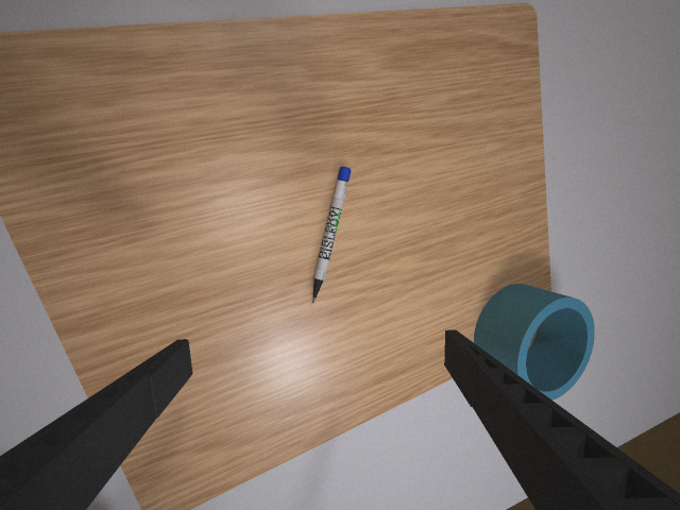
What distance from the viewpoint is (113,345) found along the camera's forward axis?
19.7 cm

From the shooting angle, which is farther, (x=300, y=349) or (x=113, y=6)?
(x=300, y=349)

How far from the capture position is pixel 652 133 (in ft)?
1.171

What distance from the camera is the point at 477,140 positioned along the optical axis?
27.1 cm

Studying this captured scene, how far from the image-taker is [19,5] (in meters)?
0.160

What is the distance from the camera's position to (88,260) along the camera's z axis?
18.6 cm

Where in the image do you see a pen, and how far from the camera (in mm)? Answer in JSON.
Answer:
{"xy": [330, 228], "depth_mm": 228}

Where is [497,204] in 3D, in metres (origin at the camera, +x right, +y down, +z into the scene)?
(0.142, -0.045, 0.290)

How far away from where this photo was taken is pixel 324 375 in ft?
0.833

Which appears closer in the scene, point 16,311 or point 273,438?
point 16,311

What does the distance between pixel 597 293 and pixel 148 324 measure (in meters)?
0.446

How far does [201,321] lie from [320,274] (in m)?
0.085

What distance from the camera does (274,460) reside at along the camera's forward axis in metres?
0.250

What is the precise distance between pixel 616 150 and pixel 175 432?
48.0cm

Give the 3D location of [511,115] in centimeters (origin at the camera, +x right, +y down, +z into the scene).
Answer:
(14.9, -12.1, 28.0)

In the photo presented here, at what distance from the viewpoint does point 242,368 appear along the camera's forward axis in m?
0.229

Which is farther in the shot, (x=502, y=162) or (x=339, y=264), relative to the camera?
(x=502, y=162)

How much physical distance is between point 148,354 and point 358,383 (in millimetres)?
157
